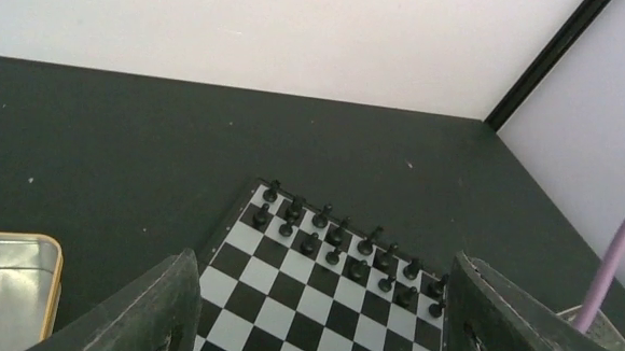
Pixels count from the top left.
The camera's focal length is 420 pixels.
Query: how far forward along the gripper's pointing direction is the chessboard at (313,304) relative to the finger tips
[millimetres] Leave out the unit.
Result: 233
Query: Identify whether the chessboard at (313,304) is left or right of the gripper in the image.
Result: left
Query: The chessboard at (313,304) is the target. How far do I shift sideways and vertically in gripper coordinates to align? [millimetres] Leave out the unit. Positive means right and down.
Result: (-14, 262)
